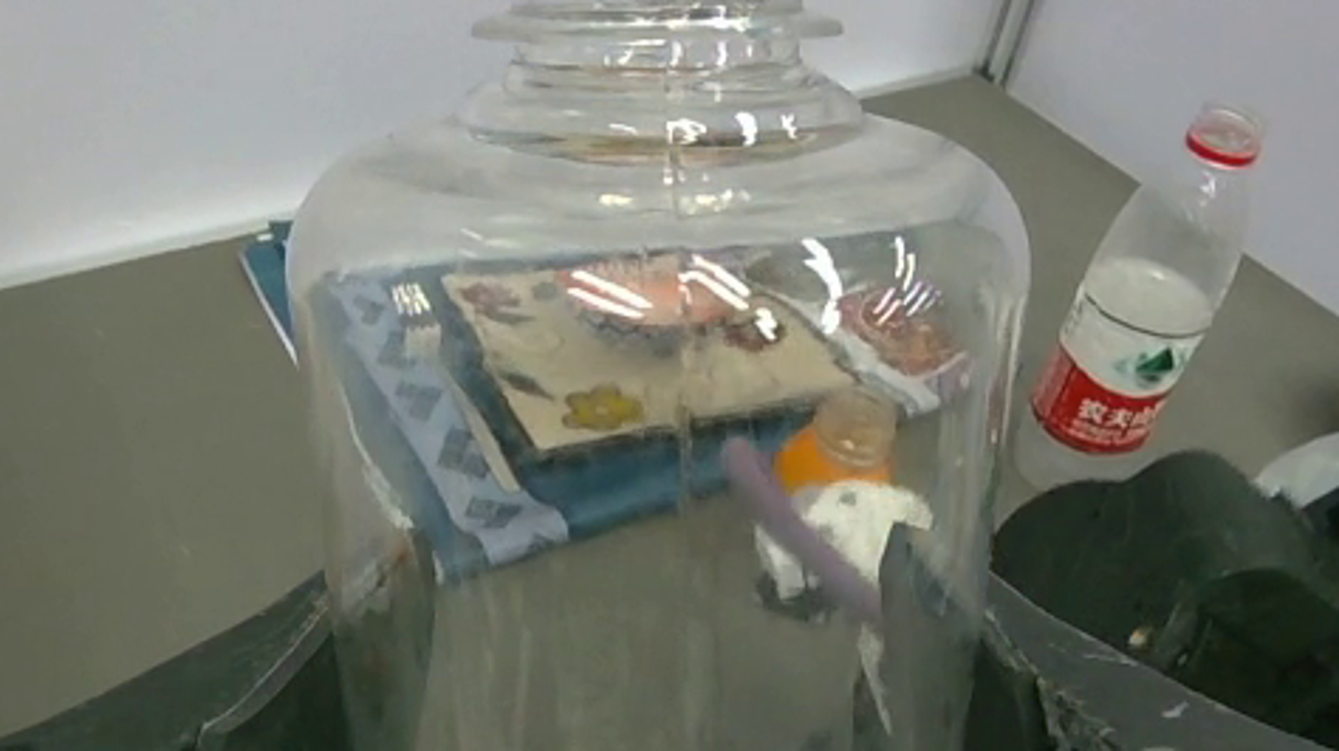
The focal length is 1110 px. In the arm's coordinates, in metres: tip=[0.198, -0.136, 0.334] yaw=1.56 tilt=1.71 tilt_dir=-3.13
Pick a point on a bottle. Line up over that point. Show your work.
Bottle: pixel (1173, 249)
Spot straight below the gripper: below the picture
Gap right in the picture ≈ 0.251 m
Gap up in the picture ≈ 0.335 m
Picture right, in the arm's axes = (cos(yaw), sin(yaw)) = (cos(1.56), sin(1.56)) = (0.011, 1.000)
Picture up, in the arm's axes = (-sin(yaw), cos(yaw)) = (-1.000, 0.011)
Move = gap right × picture right + gap up × picture up = 0.251 × (0.011, 1.000) + 0.335 × (-1.000, 0.011) = (-0.332, 0.255) m
Target = tip + move = (0.198, -0.136) + (-0.332, 0.255) = (-0.134, 0.119) m
Distance to move = √((-0.332)² + 0.255²) = 0.419 m
Already lined up (within 0.02 m)? 0.419 ≥ 0.02, so no
